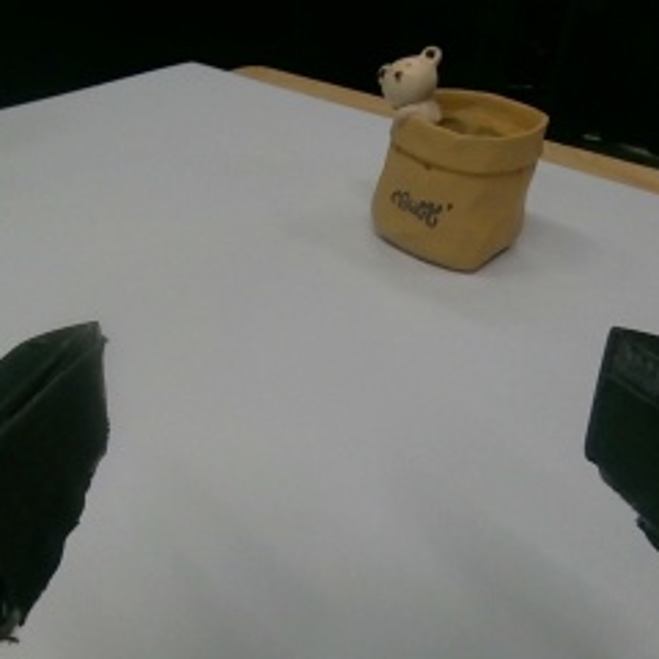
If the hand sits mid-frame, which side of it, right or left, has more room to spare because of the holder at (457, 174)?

Left

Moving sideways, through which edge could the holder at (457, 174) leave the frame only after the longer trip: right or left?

Left

